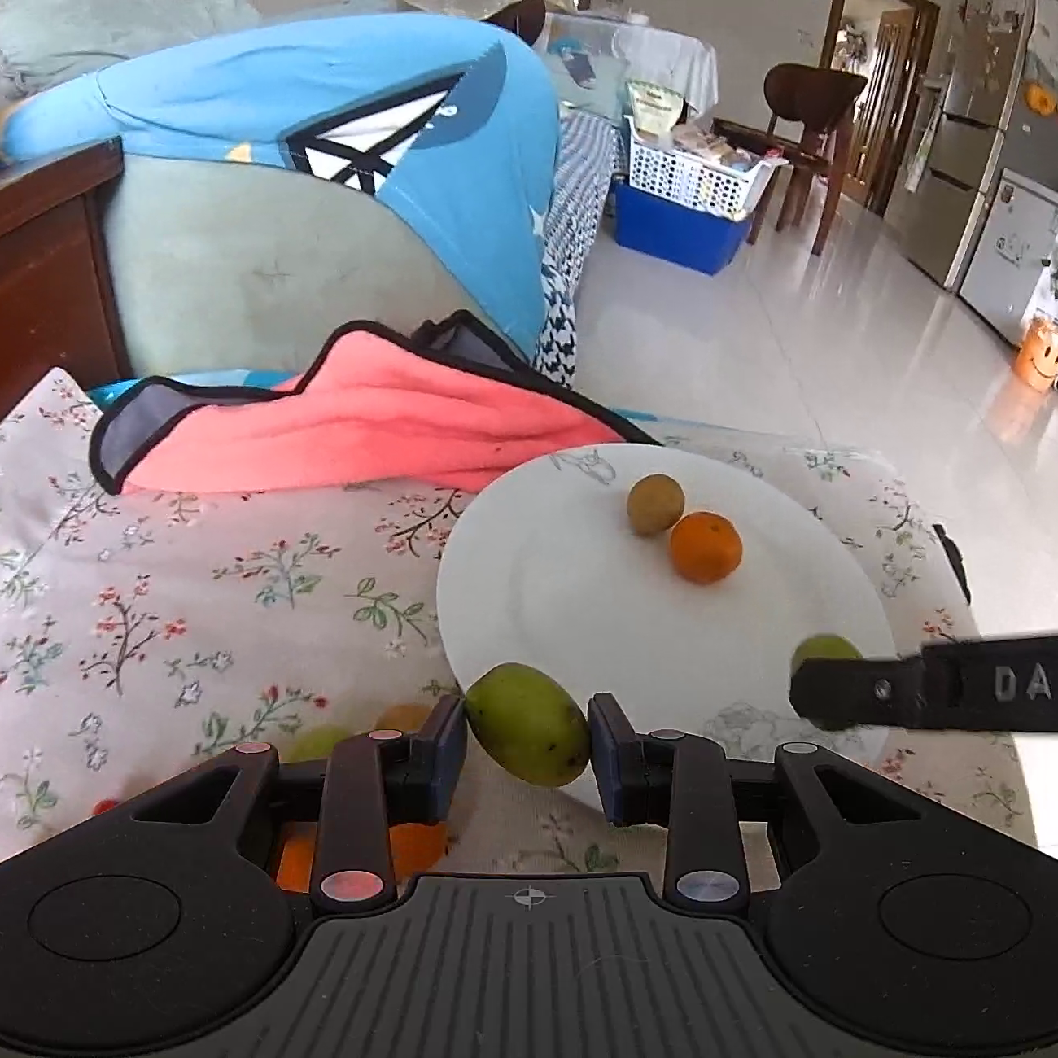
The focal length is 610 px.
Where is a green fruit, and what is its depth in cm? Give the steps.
Location: (523, 718)
Endpoints: (486, 674), (575, 778)
Span in pixels = sqrt((575 - 486)**2 + (778 - 674)**2) = 137 px
True span ~ 3.3 cm
Depth = focal length * true span / span in pixels = 610 * 3.3 / 137 = 14.7 cm
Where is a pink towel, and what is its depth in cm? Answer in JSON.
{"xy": [378, 413], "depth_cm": 29.5}
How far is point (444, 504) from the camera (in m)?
0.293
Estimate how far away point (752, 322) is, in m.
1.349
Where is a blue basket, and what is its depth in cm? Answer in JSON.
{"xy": [673, 233], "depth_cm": 150.3}
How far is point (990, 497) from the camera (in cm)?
99.4
